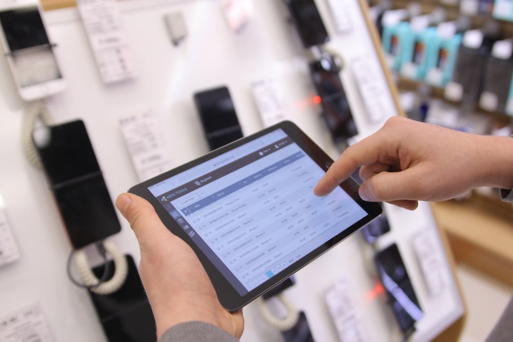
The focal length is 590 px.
Q: Can you tell if the white price tag at (145, 145) is more than 32 cm away from the camera?
A: Yes.
Q: Please report the distance between the lens and the charging cable at (28, 127).
A: 67.3 cm.
Q: Between the smartphone on display wall at (76, 182) and the spot at pixel (189, 225), how far is it?
A: 15.5 cm.
Q: From the camera's viewpoint, is the small plastic holder at (176, 27) closer in than the smartphone on display wall at (76, 182)?
A: No.
